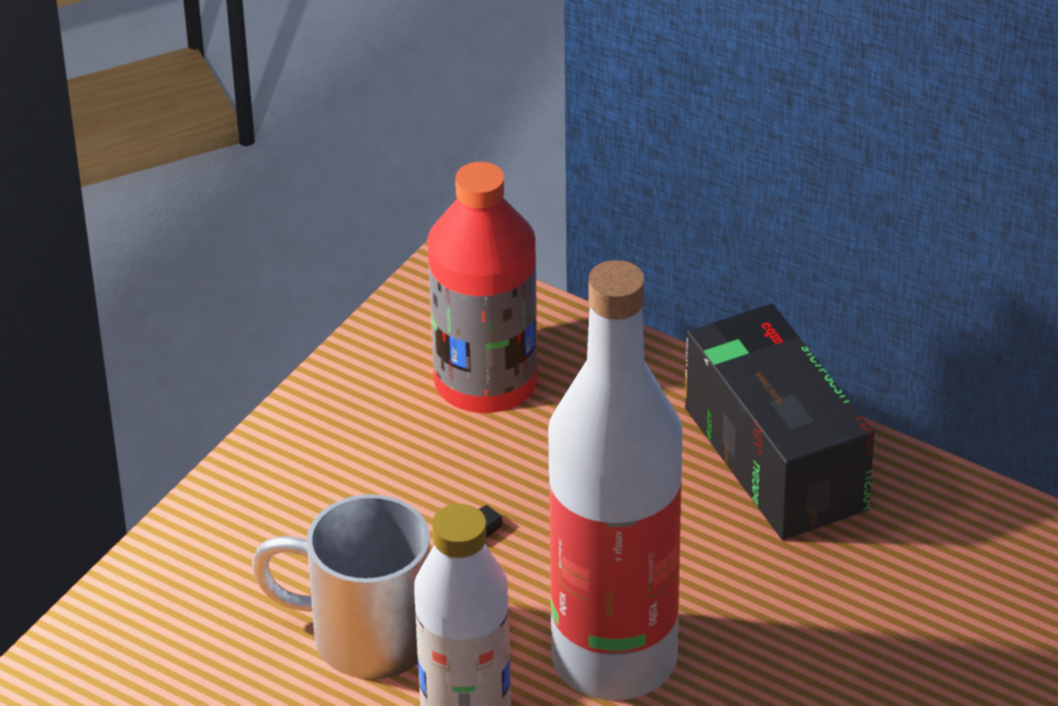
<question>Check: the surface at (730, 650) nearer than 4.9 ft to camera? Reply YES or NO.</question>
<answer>NO</answer>
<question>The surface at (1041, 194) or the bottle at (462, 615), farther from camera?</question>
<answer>surface at (1041, 194)</answer>
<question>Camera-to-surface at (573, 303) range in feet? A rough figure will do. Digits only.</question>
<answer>8</answer>
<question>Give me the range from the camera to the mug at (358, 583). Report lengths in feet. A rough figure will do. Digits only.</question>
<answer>7</answer>
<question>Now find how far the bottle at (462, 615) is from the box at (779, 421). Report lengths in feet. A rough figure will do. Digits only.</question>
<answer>1</answer>
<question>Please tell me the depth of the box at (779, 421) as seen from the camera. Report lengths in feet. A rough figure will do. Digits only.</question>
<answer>7</answer>
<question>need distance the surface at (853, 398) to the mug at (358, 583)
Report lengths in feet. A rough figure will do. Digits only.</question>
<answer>2</answer>
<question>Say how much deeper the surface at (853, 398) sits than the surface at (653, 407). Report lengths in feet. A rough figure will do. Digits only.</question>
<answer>2</answer>
